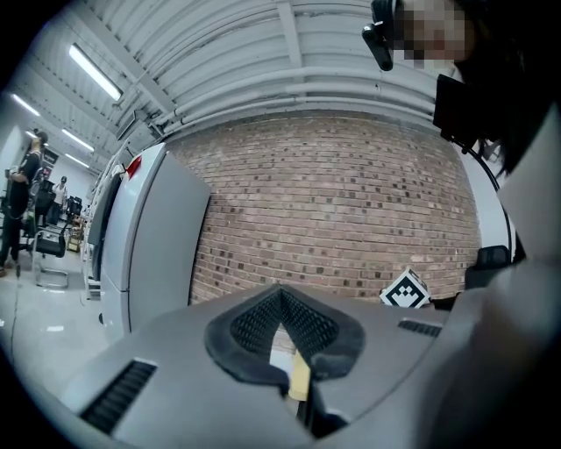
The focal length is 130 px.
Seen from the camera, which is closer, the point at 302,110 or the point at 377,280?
the point at 377,280

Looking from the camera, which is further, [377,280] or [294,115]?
[294,115]

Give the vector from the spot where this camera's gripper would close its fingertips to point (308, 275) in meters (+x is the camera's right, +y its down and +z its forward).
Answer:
(0.183, 0.289, 0.684)

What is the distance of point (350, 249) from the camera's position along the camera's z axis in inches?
30.66

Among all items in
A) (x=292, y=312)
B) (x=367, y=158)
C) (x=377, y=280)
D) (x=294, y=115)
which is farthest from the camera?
(x=294, y=115)

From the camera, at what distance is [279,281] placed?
823mm

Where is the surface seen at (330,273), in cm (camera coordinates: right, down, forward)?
(32.1, 32.3, 77.0)

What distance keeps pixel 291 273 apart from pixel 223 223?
659mm

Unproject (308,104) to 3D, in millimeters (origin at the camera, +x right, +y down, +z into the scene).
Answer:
(336, -1352, 1208)

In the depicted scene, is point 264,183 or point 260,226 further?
point 264,183

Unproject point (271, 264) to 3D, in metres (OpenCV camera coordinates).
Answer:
(-0.052, 0.286, 0.865)

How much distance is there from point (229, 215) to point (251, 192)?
25.7 centimetres

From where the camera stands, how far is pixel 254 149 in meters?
1.169

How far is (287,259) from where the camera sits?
852 mm

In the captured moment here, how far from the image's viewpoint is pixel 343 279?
742 millimetres

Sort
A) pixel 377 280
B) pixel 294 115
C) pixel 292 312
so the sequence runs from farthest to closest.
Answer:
1. pixel 294 115
2. pixel 377 280
3. pixel 292 312

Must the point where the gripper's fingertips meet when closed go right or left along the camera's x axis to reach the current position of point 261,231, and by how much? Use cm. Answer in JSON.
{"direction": "left", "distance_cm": 13.2}

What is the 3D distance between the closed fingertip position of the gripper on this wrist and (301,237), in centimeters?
77.3

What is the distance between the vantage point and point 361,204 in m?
0.831

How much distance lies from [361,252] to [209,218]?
120.3 centimetres

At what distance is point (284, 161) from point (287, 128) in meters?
0.447

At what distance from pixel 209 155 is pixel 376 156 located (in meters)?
1.663

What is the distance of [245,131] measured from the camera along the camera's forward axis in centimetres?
128.8

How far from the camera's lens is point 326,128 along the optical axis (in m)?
1.067

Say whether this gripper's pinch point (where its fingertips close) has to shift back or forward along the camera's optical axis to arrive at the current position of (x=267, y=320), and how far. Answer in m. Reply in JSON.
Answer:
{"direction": "back", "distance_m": 0.024}

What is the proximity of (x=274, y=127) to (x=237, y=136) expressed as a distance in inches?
17.10

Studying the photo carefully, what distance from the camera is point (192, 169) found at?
1319 mm
